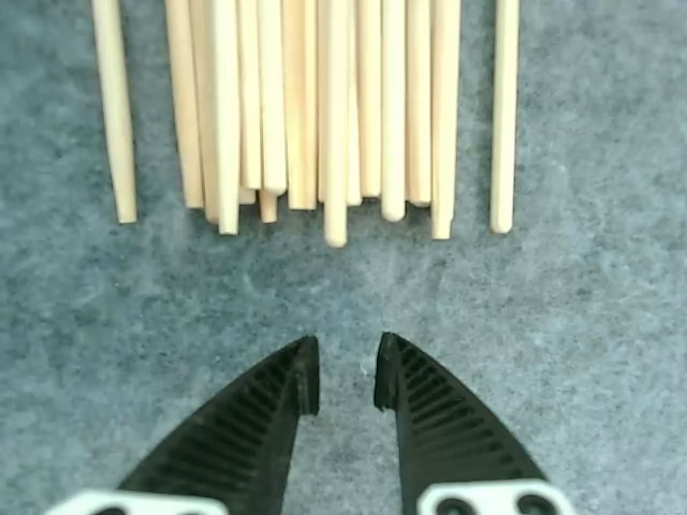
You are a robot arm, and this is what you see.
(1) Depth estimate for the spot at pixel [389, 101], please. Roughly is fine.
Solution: 12 centimeters
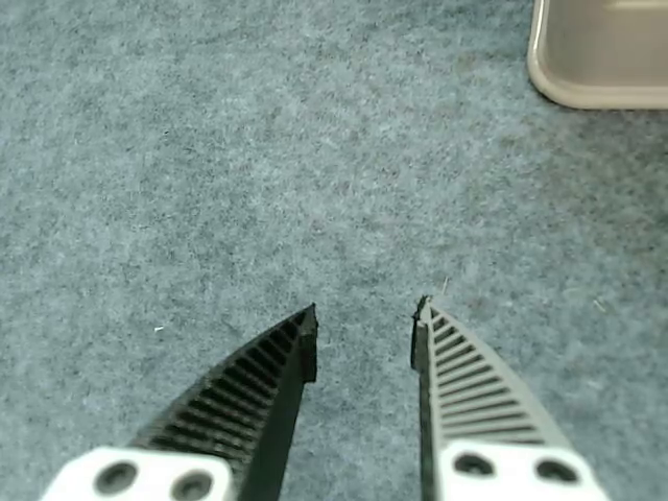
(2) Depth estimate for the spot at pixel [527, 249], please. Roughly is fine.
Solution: 14 centimeters
